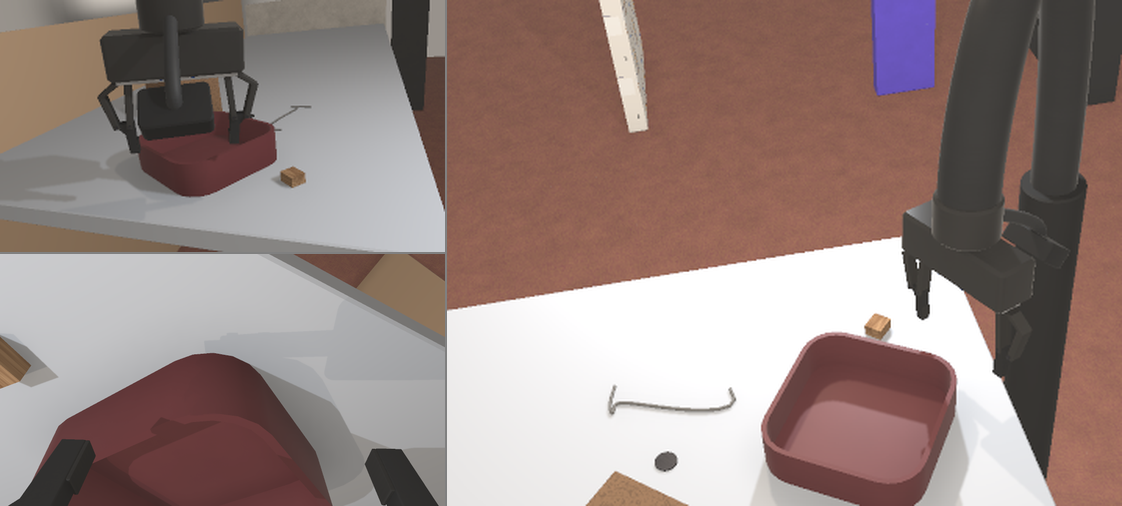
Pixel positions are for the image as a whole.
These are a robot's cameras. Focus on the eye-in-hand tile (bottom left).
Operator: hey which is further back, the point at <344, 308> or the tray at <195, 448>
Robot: The tray at <195, 448>
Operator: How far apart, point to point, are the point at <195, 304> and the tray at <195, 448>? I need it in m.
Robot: 0.127 meters
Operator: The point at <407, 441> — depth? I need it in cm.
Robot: 24.8 centimeters
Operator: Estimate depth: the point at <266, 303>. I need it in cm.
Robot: 15.9 centimeters
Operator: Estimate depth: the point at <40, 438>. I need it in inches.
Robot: 9.1 inches
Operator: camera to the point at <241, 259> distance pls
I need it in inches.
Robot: 5.6 inches
